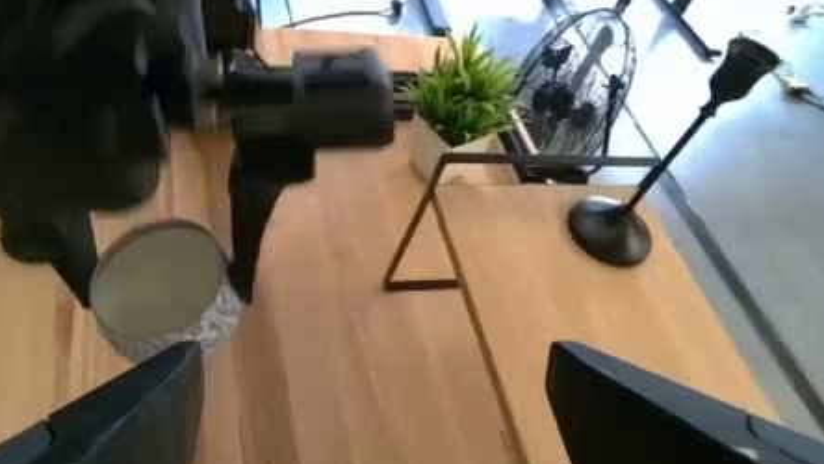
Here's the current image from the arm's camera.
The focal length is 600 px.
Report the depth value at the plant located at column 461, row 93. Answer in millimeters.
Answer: That's 617 millimeters.
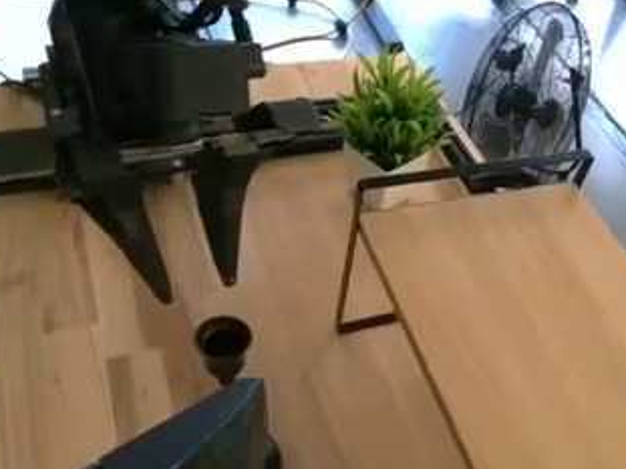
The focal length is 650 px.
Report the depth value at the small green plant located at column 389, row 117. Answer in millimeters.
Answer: That's 618 millimeters.
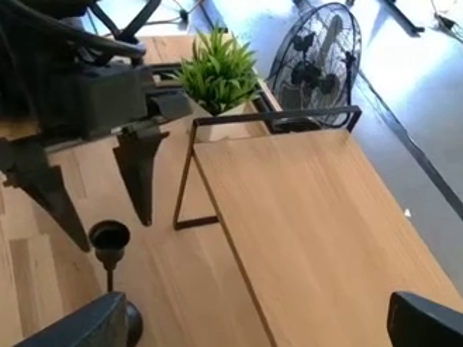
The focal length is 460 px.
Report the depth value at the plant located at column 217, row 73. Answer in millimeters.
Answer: That's 603 millimeters.
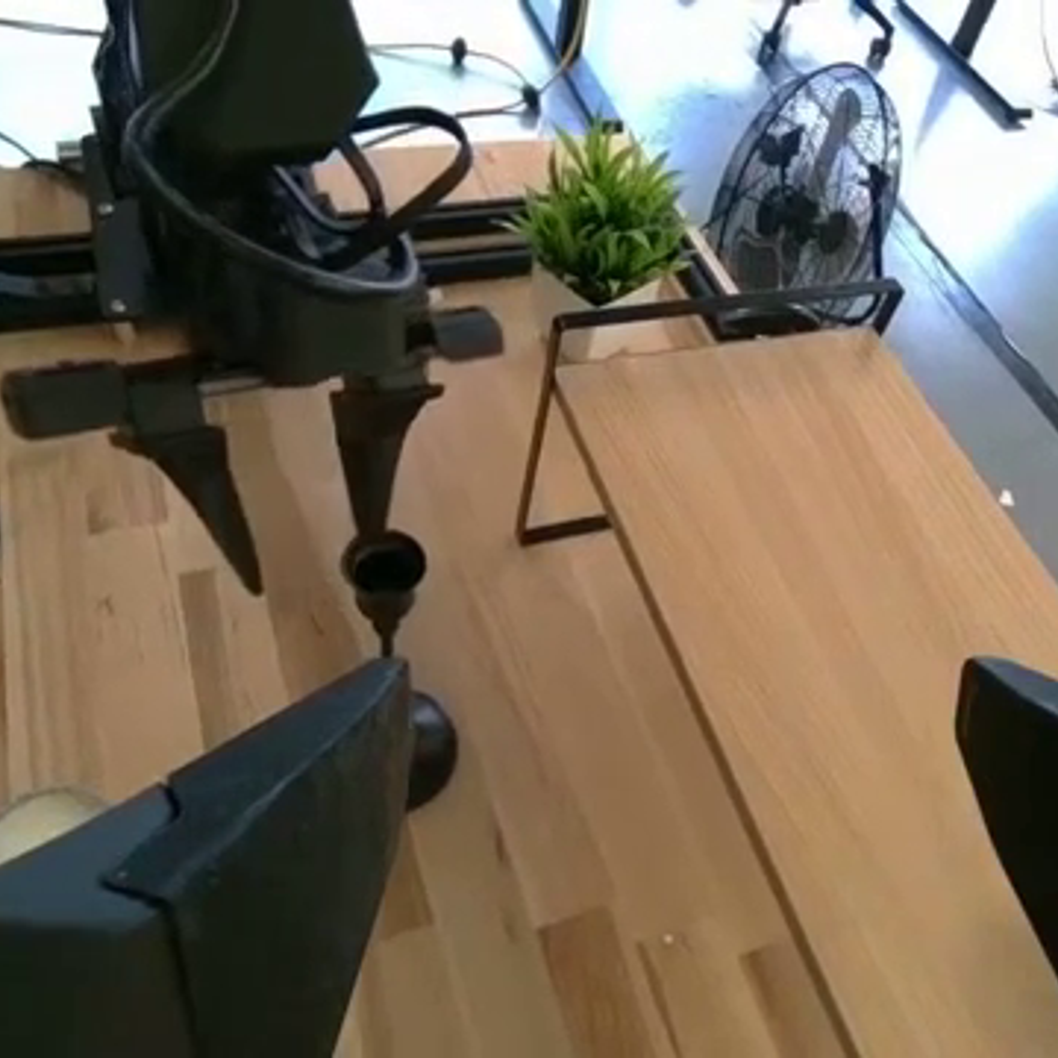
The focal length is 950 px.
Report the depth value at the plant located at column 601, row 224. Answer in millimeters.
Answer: That's 607 millimeters.
